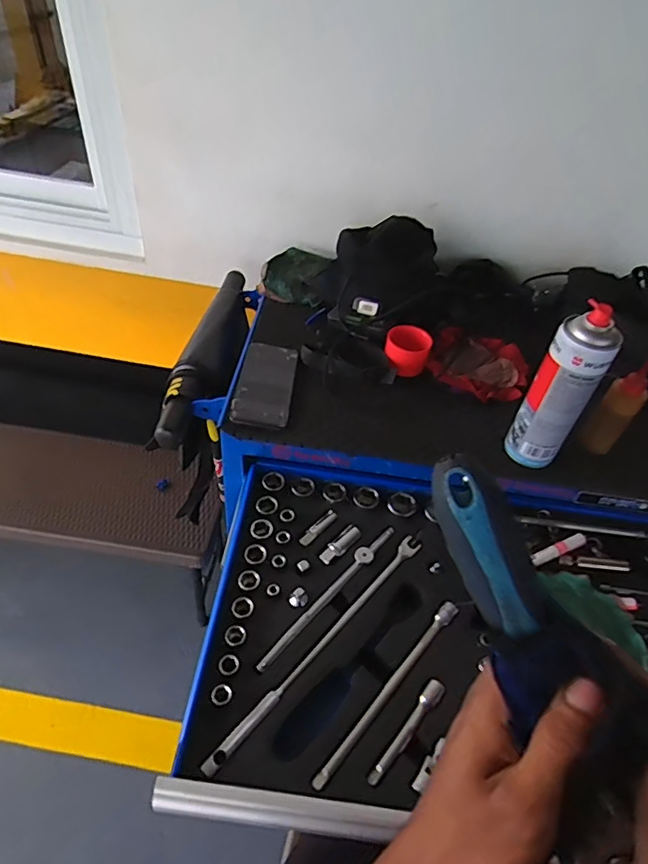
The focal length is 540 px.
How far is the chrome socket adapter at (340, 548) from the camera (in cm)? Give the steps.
Endpoints: (320, 561), (359, 529)
Physical size ≈ 6.4 cm
Size in the image = √((359 − 320)² + (561 − 529)²) = 50 px
Depth = focal length × physical size ÷ size in the image = 540 × 6.4 ÷ 50 = 69.1 cm
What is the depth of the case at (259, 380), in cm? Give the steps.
Endpoints: (271, 345), (255, 427)
Physical size ≈ 11.8 cm
Size in the image = √((271 − 255)² + (427 − 345)²) = 84 px
Depth = focal length × physical size ÷ size in the image = 540 × 11.8 ÷ 84 = 75.9 cm
